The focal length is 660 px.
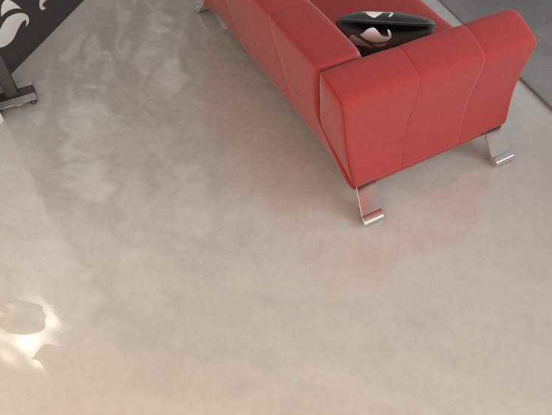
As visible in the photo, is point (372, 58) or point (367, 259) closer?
point (372, 58)

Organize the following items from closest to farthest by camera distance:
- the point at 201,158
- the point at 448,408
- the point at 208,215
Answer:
1. the point at 448,408
2. the point at 208,215
3. the point at 201,158

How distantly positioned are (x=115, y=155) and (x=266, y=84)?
2.92ft

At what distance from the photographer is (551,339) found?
2.51m

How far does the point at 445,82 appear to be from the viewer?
2591 millimetres

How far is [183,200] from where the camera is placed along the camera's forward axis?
3056 mm

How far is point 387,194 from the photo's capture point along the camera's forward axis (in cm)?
301

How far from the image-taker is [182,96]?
139 inches

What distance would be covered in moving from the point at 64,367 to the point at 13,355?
0.22 metres

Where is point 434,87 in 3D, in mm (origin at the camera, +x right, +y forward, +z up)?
(614, 2581, 462)

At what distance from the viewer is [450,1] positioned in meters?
3.93

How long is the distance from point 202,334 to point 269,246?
0.50m

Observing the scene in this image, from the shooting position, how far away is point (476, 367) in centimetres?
245

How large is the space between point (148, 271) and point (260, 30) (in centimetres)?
116

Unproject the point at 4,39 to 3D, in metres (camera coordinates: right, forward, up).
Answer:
(-1.48, 3.61, 0.92)

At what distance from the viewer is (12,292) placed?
2.77 m

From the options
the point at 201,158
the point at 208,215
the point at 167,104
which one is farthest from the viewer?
the point at 167,104

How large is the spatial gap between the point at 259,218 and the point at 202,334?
619mm

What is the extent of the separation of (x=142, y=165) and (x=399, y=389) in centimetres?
162

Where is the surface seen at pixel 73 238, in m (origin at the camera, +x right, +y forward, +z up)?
(-0.91, 2.94, -0.14)

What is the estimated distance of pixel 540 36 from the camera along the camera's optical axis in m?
3.67

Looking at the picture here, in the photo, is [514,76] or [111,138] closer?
[514,76]

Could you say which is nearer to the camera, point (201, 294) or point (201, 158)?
point (201, 294)
